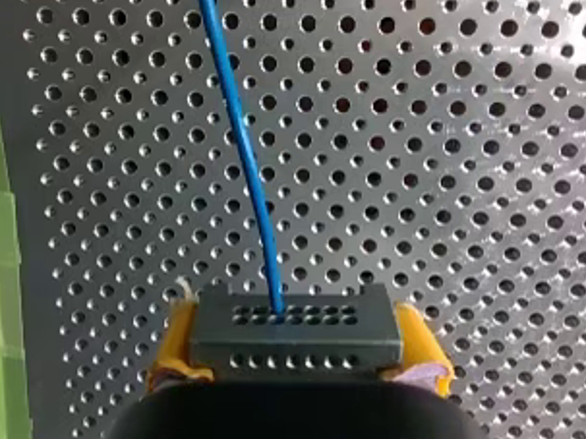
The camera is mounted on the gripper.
what depth is the spot at pixel column 8, row 109 at
Give it in meters. Tell me briefly.
=> Depth: 0.331 m.
How far back from the lens is the spot at pixel column 0, row 68? Give it in meters. Tell me briefly.
=> 0.324 m.
Tell me the distance between the spot at pixel column 343, row 20 and the spot at pixel column 8, row 109. Give it in meters. Tell me briefly.
=> Close to 0.193 m.
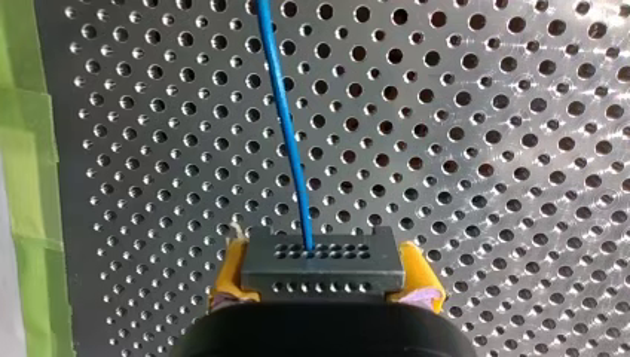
what depth is the spot at pixel column 235, row 121 at
Give it in meters. Tell me briefly.
=> Depth: 0.274 m.
How far back from the lens is the spot at pixel column 412, row 84? Give it in meters. Tell me briefly.
=> 0.252 m.
Tell me the distance between the spot at pixel column 235, row 121 and the spot at pixel column 48, row 191. Give it in meters. Tell me briefly.
=> Close to 0.147 m.
